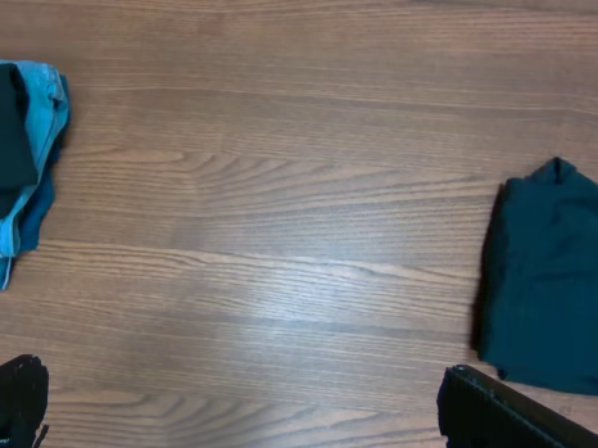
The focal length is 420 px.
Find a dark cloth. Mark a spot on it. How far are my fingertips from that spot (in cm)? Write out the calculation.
Where the fingertips would meet: pixel (242, 379), depth ≈ 9.5 cm
Dark cloth: pixel (566, 299), depth ≈ 45.1 cm
Ahead = object depth - fingertip depth = 45.1 - 9.5 = 35.6 cm
Right of the fingertips ≈ 35.1 cm
Down from the fingertips ≈ 4.0 cm
Straight-line distance = √(ahead² + right² + down²) = √(35.6² + 35.1² + 4.0²) = 50.2 cm
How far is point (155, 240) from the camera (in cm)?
49.3
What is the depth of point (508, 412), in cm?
7.2
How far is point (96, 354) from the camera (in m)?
0.463
